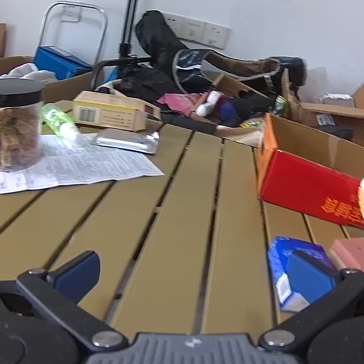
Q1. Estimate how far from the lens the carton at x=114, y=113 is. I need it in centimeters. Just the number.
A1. 47.0

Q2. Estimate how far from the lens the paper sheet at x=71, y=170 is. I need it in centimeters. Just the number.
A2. 33.7

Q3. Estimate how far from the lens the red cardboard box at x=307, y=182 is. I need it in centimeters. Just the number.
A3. 34.8

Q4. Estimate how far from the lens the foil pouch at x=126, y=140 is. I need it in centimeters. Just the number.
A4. 43.1

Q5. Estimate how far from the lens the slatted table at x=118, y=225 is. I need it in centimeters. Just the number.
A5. 27.2

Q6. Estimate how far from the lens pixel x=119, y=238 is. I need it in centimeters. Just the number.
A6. 25.7

